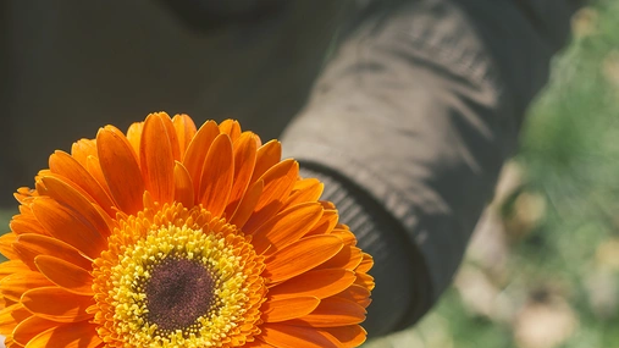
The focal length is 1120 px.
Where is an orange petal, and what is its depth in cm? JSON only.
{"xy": [158, 160], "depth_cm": 27.7}
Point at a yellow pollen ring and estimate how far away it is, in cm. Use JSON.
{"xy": [133, 302], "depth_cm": 29.8}
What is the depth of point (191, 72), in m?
0.419
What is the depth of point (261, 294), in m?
0.290
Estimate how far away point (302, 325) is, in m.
0.284
